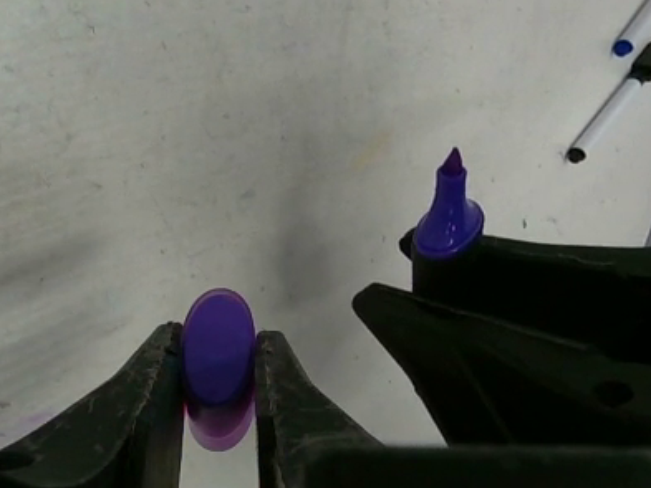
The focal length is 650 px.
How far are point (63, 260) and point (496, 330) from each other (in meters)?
0.120

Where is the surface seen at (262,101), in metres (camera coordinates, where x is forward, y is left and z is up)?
(0.199, 0.019, 0.043)

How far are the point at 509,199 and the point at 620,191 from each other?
0.616ft

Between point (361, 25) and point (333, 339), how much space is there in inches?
5.04

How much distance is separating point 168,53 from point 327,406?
110 millimetres

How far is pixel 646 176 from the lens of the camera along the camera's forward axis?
550mm

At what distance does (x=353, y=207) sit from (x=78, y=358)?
0.399 feet

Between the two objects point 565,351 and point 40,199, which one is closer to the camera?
point 40,199

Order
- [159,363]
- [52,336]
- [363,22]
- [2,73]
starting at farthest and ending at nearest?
1. [363,22]
2. [52,336]
3. [2,73]
4. [159,363]

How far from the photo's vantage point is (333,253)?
257 millimetres

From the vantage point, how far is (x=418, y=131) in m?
0.273

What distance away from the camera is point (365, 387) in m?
0.317

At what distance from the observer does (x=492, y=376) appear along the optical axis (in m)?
0.187

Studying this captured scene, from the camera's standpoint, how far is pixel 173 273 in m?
0.195

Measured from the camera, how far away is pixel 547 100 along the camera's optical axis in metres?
0.357

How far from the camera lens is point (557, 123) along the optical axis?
0.377 meters

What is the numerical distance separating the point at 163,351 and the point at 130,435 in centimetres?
4.0

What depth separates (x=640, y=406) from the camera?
0.521 ft

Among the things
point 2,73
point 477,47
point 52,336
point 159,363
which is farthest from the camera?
point 477,47

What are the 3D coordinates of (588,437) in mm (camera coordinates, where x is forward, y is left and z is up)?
(170, -66, -49)

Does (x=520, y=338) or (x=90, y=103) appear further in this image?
(x=520, y=338)

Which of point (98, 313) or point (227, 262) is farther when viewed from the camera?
point (227, 262)

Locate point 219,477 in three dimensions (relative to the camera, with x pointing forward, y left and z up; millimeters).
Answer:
(238, 40, -88)
